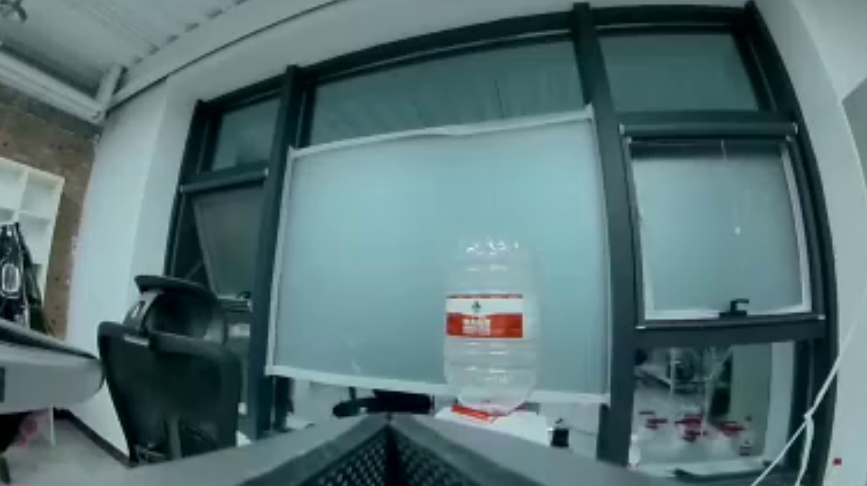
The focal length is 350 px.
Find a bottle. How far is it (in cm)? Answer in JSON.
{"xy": [493, 322], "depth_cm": 74.5}
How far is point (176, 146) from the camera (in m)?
2.09
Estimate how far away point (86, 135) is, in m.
2.23
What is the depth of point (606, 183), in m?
1.23
